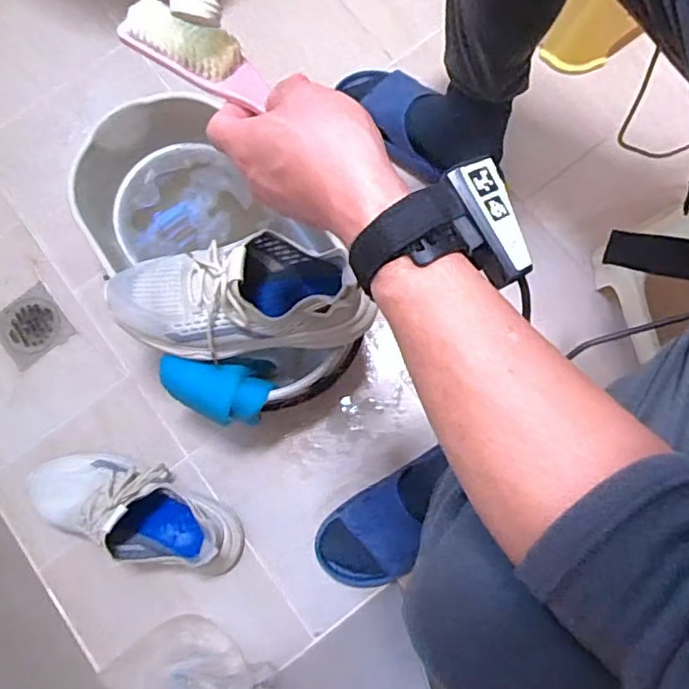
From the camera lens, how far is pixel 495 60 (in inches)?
25.94

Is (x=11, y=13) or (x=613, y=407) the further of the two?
(x=11, y=13)

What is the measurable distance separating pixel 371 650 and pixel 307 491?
30.2cm

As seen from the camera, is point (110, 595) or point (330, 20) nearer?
point (110, 595)

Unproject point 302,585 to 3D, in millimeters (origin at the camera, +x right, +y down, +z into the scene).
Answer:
(-56, 325, 804)

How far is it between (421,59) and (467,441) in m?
0.818

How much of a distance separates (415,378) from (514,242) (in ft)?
0.309

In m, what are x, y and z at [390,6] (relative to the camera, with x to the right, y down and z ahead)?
(0.072, -0.529, 0.933)

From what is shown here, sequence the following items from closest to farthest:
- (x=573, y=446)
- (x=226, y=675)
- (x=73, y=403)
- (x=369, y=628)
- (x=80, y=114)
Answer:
(x=573, y=446), (x=369, y=628), (x=226, y=675), (x=73, y=403), (x=80, y=114)

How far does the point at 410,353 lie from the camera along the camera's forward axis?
0.287 meters

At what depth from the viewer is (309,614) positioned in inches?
31.24

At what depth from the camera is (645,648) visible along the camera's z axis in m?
0.212

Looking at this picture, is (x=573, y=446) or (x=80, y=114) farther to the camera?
(x=80, y=114)

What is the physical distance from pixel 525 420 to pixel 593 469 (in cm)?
3.2

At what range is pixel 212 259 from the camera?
610 millimetres

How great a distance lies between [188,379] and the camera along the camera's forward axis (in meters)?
0.676

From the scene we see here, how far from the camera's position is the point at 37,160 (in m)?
0.921

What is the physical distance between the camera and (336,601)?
2.621 ft

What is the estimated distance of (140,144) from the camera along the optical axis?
0.791 meters

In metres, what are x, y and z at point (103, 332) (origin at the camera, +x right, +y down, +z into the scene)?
(-0.353, -0.017, 0.874)

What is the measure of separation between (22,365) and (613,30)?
98.8 cm

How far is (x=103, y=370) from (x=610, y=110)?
0.841 meters

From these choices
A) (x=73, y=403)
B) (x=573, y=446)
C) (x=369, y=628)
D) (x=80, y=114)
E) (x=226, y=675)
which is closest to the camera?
(x=573, y=446)
